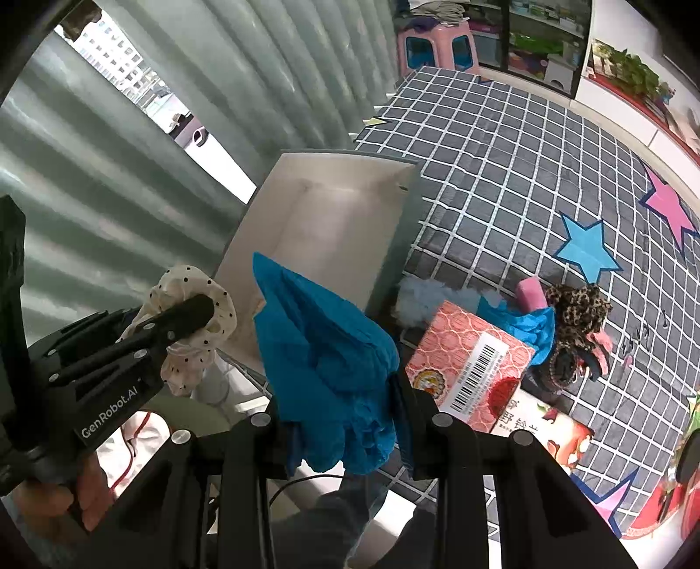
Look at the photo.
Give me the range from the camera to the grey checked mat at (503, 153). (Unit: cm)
34.1
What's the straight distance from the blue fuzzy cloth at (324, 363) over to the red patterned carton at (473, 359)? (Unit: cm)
11.6
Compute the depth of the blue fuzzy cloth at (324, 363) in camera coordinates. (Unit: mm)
86
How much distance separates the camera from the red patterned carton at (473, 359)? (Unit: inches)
6.3
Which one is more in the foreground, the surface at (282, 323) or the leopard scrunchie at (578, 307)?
surface at (282, 323)
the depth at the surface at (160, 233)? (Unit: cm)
62.9
